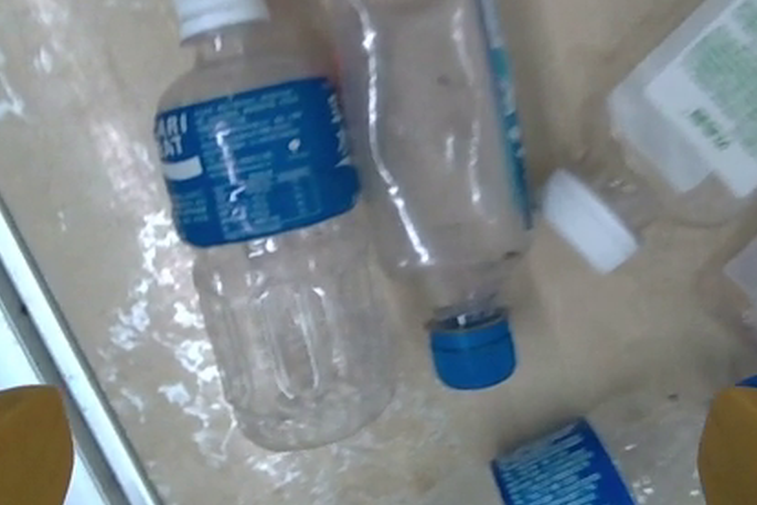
The estimated depth of the blue cap at 476,357 from the camera is 24.9 centimetres.
To grasp the blue cap at 476,357, the gripper must open about 2.8 centimetres.
The real width of the colourful label at 256,163 is roughly 6.0 centimetres.
The Euclidean distance from the blue cap at 476,357 to the colourful label at 256,163 measures 10.1 centimetres.
